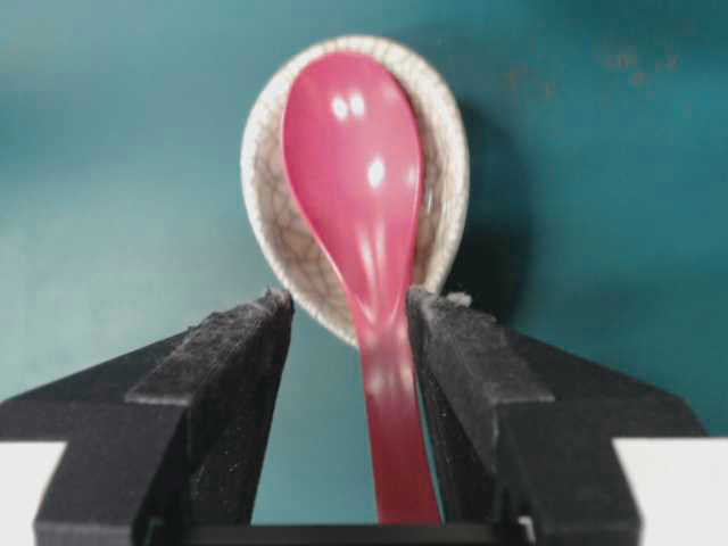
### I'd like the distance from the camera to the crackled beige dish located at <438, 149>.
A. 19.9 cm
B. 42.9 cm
A

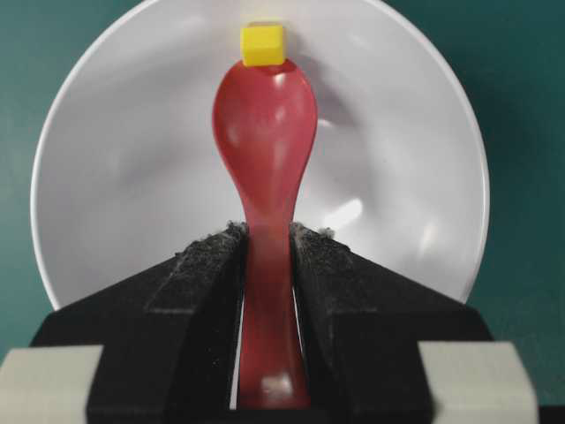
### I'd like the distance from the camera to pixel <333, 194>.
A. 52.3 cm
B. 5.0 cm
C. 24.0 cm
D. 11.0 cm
C

